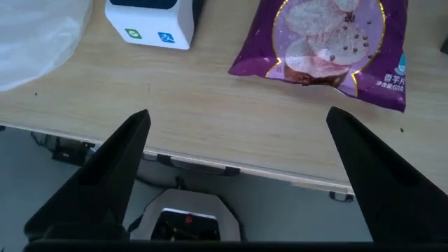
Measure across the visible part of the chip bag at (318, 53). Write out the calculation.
True size ≈ 16.4 cm
Opposite edges: (239, 52), (403, 56)
Apparent size = √((403 − 239)² + (56 − 52)²) = 164 px
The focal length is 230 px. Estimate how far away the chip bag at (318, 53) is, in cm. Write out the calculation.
Distance = focal length × true size / apparent size = 230 × 16.4 / 164 = 23.0 cm
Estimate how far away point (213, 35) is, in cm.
28.4
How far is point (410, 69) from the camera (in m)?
0.254
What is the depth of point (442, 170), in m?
0.227
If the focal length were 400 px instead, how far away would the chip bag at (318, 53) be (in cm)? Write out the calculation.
Distance = focal length × true size / apparent size = 400 × 16.4 / 164 = 40.0 cm
